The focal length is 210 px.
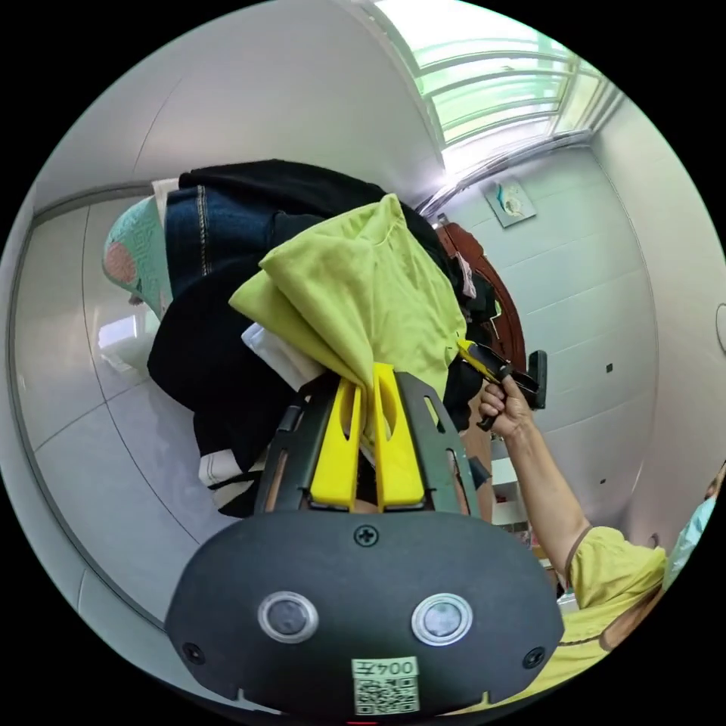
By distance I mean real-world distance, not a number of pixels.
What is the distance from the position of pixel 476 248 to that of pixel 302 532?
2113 mm

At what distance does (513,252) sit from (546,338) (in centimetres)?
87.3

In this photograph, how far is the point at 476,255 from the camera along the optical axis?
60.57 inches

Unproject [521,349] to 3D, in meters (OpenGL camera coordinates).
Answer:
(1.462, 0.188, -1.672)

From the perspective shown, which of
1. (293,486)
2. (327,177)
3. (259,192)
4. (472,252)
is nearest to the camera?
(293,486)

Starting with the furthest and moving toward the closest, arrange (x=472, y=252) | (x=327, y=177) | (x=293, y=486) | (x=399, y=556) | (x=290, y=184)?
(x=472, y=252), (x=327, y=177), (x=290, y=184), (x=293, y=486), (x=399, y=556)

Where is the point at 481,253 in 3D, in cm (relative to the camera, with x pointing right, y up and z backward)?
(101.7, 100.1, -153.7)

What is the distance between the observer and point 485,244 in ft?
5.310

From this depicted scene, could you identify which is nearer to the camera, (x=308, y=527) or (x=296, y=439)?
(x=308, y=527)

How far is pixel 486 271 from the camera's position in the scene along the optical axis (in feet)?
4.976

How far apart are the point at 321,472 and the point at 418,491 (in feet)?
0.109

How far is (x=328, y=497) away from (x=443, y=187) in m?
2.306

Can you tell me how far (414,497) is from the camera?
60 mm

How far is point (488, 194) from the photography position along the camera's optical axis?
138.9 cm

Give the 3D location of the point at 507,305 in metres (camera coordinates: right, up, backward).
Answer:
(1.237, 0.554, -1.565)

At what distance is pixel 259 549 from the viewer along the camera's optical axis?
0.040 m

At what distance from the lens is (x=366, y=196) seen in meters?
0.371

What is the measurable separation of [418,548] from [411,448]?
0.038 m

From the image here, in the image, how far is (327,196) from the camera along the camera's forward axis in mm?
311

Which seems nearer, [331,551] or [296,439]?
[331,551]

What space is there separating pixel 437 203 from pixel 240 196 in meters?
2.051

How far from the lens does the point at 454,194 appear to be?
4.898 feet

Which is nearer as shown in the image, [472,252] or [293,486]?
[293,486]
